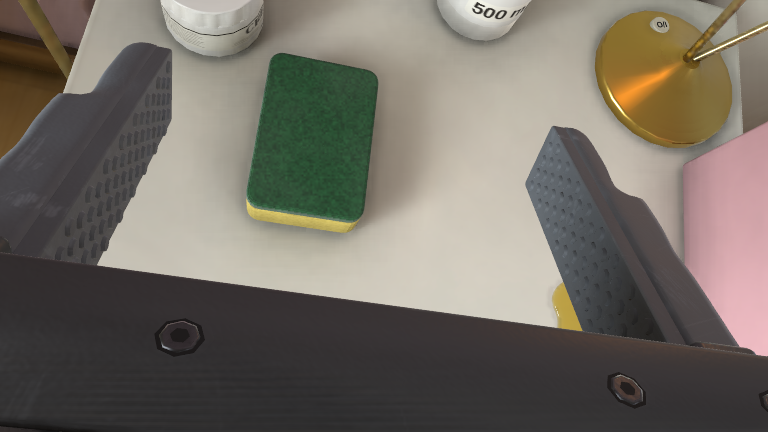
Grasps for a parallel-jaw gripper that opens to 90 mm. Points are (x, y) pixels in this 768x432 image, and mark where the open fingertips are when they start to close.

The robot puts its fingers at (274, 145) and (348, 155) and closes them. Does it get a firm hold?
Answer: No

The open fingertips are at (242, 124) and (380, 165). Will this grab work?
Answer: Yes

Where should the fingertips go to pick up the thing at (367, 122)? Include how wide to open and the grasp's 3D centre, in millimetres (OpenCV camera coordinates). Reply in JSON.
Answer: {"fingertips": [[238, 137], [382, 162]], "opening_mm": 87, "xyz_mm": [-44, -40, 347]}

